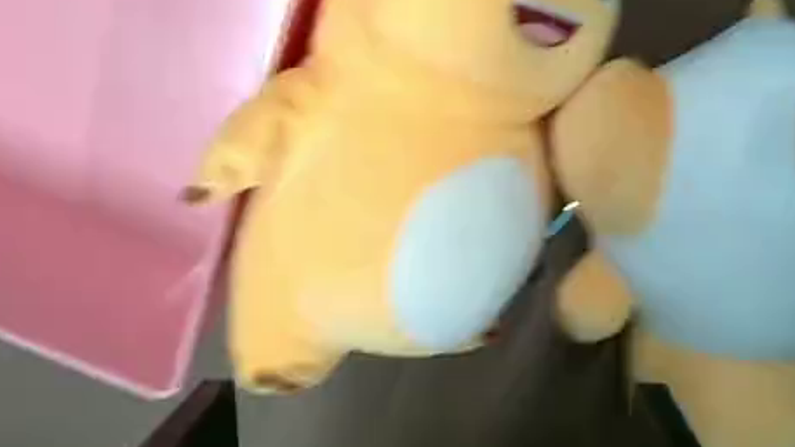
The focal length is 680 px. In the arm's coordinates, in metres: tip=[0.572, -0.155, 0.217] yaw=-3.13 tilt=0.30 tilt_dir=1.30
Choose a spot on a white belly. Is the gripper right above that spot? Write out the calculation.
White belly: at (468, 256)
Where the gripper would land: (481, 192)
Offset right in the picture ≈ -0.004 m
Offset up in the picture ≈ -0.024 m
Picture right, in the arm's axes = (cos(yaw), sin(yaw)) = (cos(-3.13), sin(-3.13)) = (-1.000, -0.012)
Picture up, in the arm's axes = (-sin(yaw), cos(yaw)) = (0.012, -1.000)
Move = offset right × picture right + offset up × picture up = -0.004 × (-1.000, -0.012) + (-0.024) × (0.012, -1.000) = (0.004, 0.024) m
New position = tip + move = (0.572, -0.155) + (0.004, 0.024) = (0.576, -0.131) m
Length of the move = √(0.004² + 0.024²) = 0.024 m
Lined up (within 0.02 m)? 0.024 ≥ 0.02, so no
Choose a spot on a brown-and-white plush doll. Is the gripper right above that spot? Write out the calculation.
Brown-and-white plush doll: at (768, 220)
Where the gripper would land: (481, 192)
Offset right in the picture ≈ 0.106 m
Offset up in the picture ≈ -0.007 m
Picture right, in the arm's axes = (cos(yaw), sin(yaw)) = (cos(-3.13), sin(-3.13)) = (-1.000, -0.012)
Picture up, in the arm's axes = (-sin(yaw), cos(yaw)) = (0.012, -1.000)
Move = offset right × picture right + offset up × picture up = 0.106 × (-1.000, -0.012) + (-0.007) × (0.012, -1.000) = (-0.106, 0.006) m
New position = tip + move = (0.572, -0.155) + (-0.106, 0.006) = (0.466, -0.149) m
Length of the move = √((-0.106)² + 0.006²) = 0.106 m
Lined up (within 0.02 m)? 0.106 ≥ 0.02, so no
